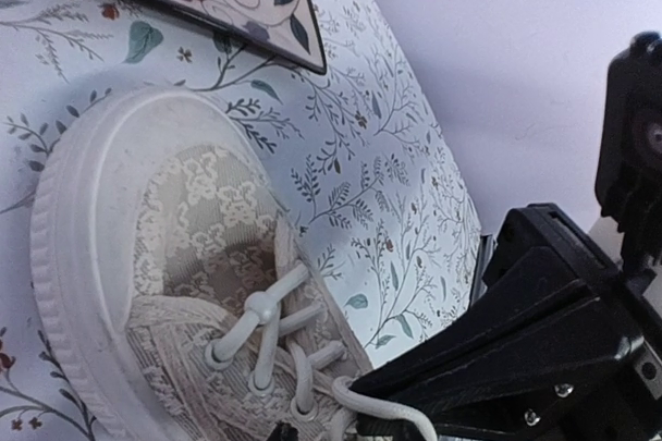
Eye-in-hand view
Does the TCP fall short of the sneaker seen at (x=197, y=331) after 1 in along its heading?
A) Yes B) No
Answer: B
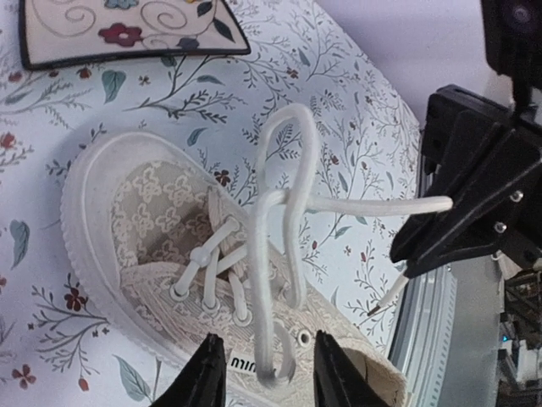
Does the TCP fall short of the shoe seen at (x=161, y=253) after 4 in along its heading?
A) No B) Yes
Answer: A
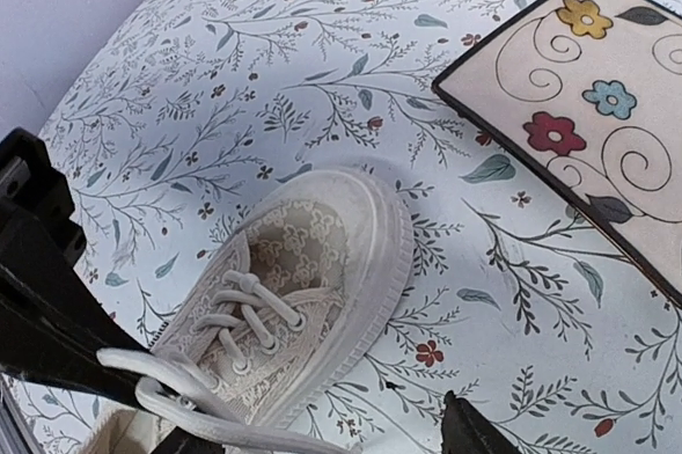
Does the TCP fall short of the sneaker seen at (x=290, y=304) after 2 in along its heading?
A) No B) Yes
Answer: B
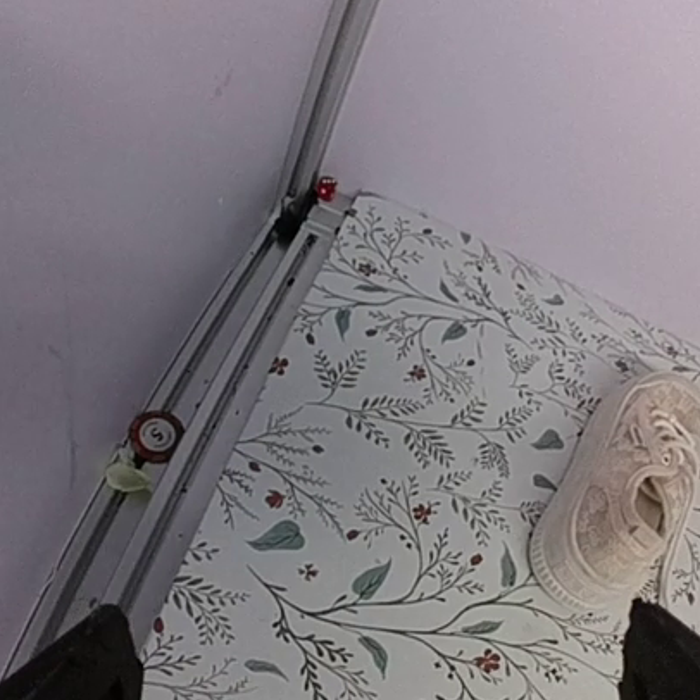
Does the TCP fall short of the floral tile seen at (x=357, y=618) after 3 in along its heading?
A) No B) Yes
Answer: B
